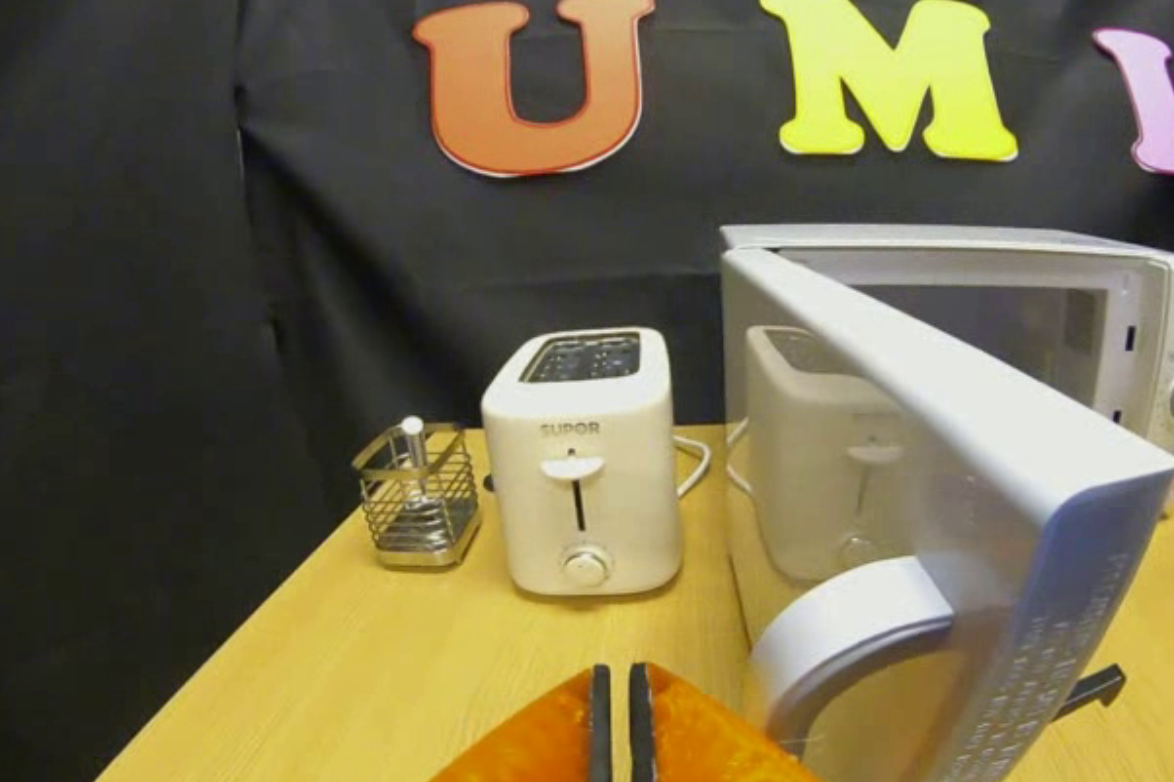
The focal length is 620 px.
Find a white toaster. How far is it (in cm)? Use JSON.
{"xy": [584, 385], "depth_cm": 36.6}
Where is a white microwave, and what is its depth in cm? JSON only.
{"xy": [1085, 307], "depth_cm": 38.4}
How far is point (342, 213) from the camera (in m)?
0.657
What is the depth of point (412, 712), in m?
0.281
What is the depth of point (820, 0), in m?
0.620
